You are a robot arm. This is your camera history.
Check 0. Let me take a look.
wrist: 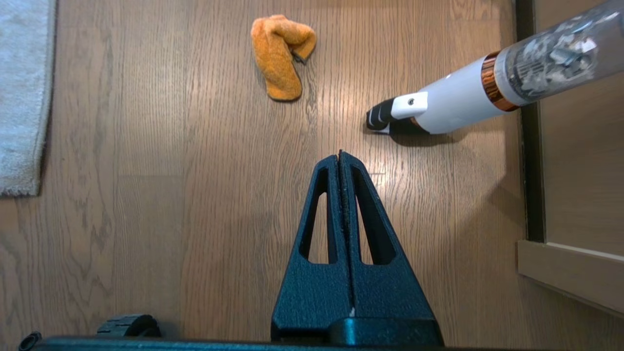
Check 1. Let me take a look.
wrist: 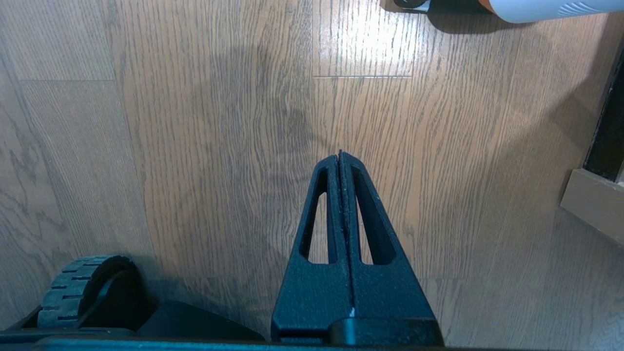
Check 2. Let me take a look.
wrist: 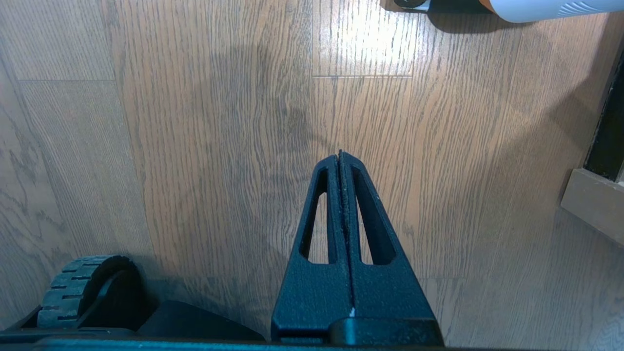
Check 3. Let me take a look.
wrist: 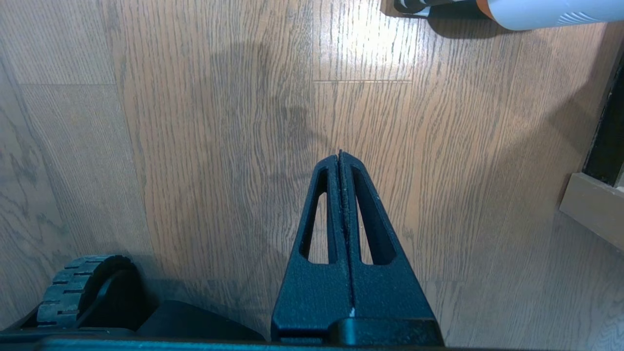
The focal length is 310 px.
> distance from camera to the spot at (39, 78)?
about 39.8 cm
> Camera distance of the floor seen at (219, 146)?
about 42.8 cm
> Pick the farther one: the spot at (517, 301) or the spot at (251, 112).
the spot at (517, 301)
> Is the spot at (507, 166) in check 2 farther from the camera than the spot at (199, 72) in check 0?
no
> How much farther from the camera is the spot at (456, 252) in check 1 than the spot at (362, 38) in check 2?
11.1 cm
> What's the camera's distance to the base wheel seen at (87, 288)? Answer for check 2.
about 39.3 cm
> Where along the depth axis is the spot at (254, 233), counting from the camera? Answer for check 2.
about 47.4 cm
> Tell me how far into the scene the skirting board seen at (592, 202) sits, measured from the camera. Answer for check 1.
about 40.1 cm
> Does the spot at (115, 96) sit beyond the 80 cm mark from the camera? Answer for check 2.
no
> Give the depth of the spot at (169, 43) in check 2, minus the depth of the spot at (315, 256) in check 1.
-10.6 cm
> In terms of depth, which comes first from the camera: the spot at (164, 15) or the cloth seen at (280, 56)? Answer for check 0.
the cloth seen at (280, 56)
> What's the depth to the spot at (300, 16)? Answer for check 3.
about 37.2 cm
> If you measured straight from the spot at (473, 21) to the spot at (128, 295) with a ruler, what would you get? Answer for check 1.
about 60.8 cm
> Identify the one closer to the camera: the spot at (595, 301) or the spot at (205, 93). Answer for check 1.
the spot at (205, 93)
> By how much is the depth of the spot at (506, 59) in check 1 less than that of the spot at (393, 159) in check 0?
19.4 cm
